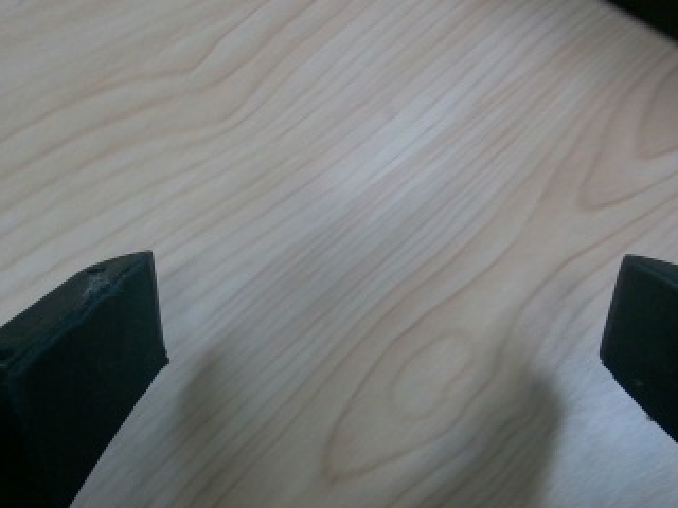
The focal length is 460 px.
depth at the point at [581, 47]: 15.7 cm
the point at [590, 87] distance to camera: 14.8 cm
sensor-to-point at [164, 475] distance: 9.8 cm
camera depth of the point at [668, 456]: 9.9 cm
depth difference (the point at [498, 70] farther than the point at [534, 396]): 4.6 cm
